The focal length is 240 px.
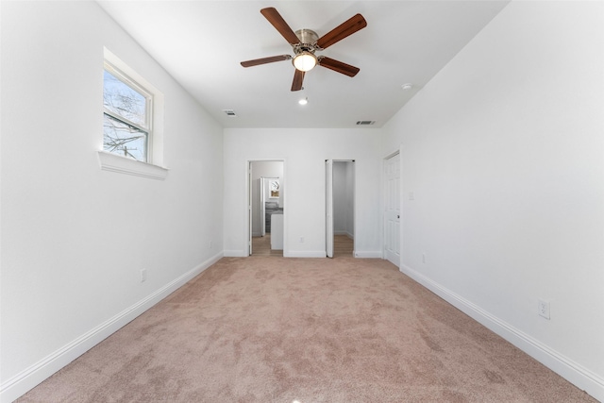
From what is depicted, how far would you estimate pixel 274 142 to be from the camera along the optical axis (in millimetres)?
4879

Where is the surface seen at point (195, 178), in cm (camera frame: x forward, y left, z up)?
(363, 161, 34)

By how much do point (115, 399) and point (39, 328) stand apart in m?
0.64

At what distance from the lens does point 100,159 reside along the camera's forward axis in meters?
1.84

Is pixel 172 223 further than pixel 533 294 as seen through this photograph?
Yes

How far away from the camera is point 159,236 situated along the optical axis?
105 inches

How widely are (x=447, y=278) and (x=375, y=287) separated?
0.85m

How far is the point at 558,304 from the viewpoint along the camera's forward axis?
60.3 inches

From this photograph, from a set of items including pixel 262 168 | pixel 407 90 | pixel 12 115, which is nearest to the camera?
pixel 12 115

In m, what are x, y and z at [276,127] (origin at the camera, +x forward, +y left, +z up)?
(4.86, 0.51, 1.49)

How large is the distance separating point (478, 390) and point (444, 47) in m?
2.80

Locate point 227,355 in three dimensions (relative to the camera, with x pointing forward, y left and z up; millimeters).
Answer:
(1698, 525, -1091)

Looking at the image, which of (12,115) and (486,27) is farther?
(486,27)

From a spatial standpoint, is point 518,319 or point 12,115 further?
point 518,319

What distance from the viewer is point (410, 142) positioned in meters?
3.60

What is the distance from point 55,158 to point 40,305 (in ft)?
2.94

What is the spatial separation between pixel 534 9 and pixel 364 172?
333 centimetres

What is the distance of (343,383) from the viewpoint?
56.4 inches

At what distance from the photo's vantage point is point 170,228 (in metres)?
2.90

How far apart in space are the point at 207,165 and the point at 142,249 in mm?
1970

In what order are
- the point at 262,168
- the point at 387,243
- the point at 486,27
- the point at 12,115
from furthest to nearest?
1. the point at 262,168
2. the point at 387,243
3. the point at 486,27
4. the point at 12,115

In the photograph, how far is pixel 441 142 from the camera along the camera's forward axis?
2793 mm

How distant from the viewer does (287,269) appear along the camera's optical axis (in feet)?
13.0
